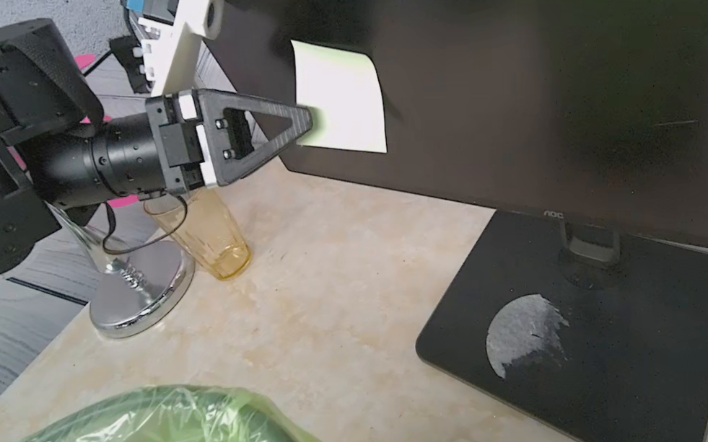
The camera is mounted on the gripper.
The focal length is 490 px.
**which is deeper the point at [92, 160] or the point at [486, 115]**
The point at [92, 160]

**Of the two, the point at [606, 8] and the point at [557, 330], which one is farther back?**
The point at [557, 330]

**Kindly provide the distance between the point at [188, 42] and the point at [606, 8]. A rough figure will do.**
About 11 inches

